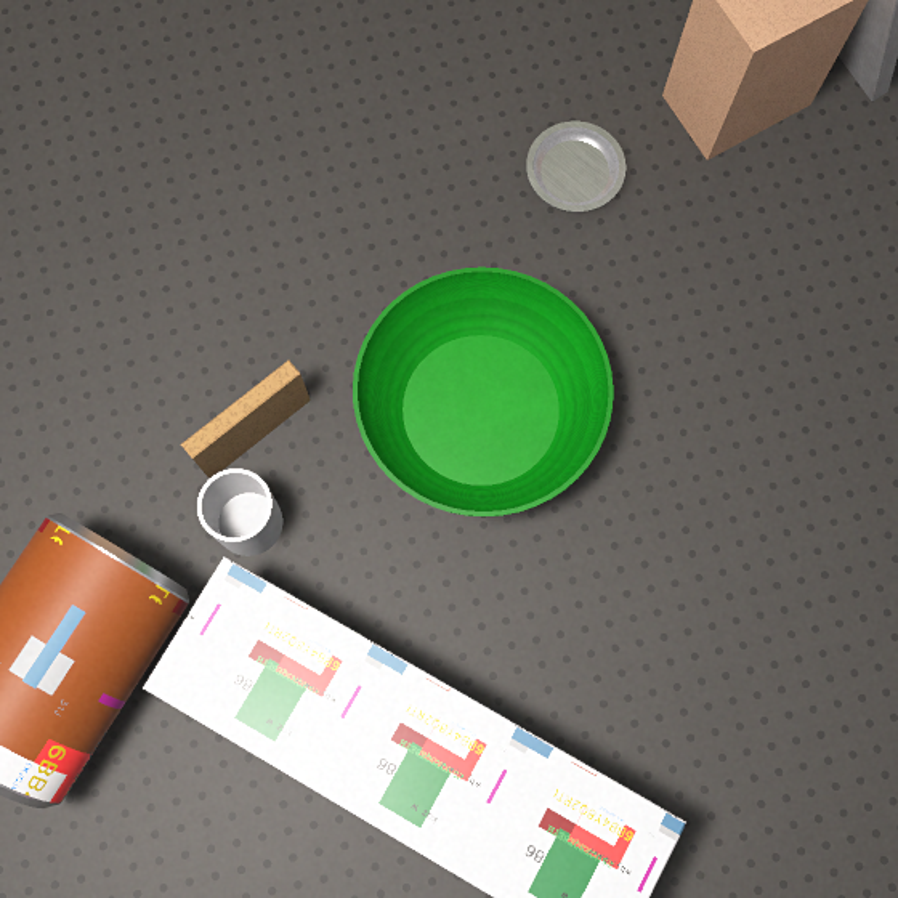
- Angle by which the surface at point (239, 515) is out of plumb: 90 degrees
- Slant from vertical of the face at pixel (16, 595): 59 degrees
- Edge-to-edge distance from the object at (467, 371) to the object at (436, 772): 6.7 centimetres
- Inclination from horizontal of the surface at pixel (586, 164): 0 degrees
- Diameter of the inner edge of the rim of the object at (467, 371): 11.8 centimetres
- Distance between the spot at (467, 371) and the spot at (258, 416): 10.8 centimetres
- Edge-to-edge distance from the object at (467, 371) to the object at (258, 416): 2.4 centimetres
